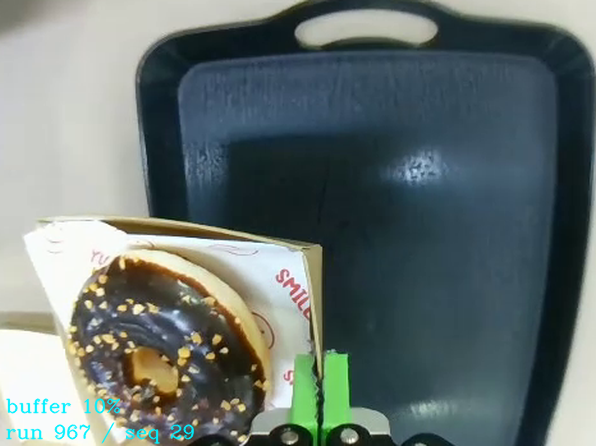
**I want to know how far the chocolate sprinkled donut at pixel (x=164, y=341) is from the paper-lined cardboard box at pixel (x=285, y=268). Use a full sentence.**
Measured in 3D, the distance from the chocolate sprinkled donut at pixel (x=164, y=341) to the paper-lined cardboard box at pixel (x=285, y=268) is 4.4 cm.

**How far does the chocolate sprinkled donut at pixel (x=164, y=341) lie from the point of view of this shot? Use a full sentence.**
Measured from the camera, the chocolate sprinkled donut at pixel (x=164, y=341) is 13.6 cm away.

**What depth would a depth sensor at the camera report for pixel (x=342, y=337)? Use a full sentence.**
Pixel (x=342, y=337) lies at roughly 32.2 cm from the camera.

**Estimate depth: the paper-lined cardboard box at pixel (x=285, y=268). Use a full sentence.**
From the lens, the paper-lined cardboard box at pixel (x=285, y=268) is about 13.9 cm away.

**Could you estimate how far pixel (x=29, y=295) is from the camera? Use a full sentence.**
The distance from the camera to pixel (x=29, y=295) is 35.6 cm.

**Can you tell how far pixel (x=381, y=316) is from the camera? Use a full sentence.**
The distance from the camera to pixel (x=381, y=316) comes out to 31.4 cm.

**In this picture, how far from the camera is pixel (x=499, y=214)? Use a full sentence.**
The depth at pixel (x=499, y=214) is 28.5 cm.

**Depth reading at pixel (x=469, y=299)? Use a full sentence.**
Pixel (x=469, y=299) appears at a camera distance of 30.3 cm.

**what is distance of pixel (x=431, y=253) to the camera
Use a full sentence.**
From where the picture was taken, pixel (x=431, y=253) is about 29.8 cm away.

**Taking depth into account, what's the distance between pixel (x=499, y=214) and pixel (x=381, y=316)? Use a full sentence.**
The segment joining pixel (x=499, y=214) and pixel (x=381, y=316) has a length of 10.7 cm.

